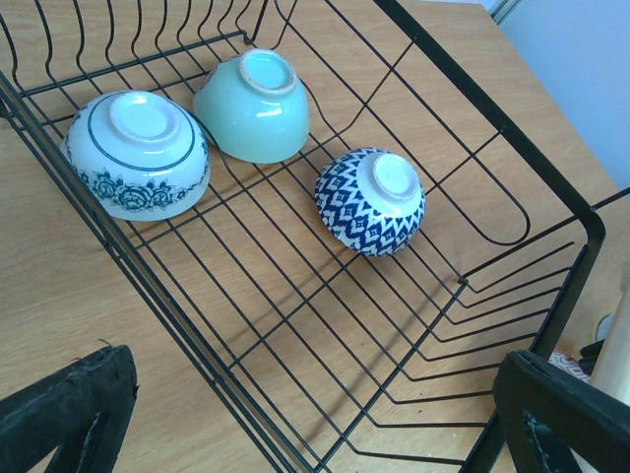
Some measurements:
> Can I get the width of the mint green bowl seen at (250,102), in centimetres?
9.7 centimetres
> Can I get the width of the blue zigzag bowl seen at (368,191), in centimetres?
9.8 centimetres
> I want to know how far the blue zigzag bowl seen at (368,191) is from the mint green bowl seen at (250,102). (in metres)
0.132 metres
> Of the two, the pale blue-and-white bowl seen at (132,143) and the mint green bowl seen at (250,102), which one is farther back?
the mint green bowl
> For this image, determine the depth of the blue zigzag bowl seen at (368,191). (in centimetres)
35.0 centimetres
